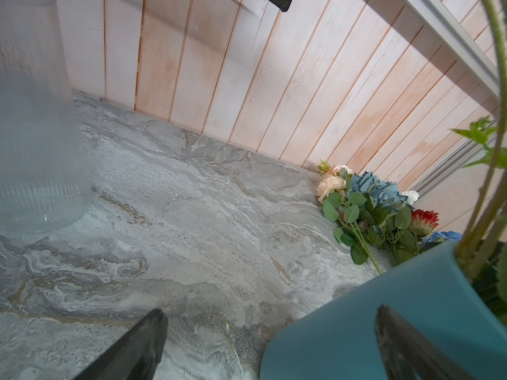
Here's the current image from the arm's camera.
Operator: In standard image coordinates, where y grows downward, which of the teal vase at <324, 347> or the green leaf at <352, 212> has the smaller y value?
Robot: the green leaf
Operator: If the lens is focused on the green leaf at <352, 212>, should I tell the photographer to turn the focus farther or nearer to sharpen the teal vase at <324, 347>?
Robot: nearer
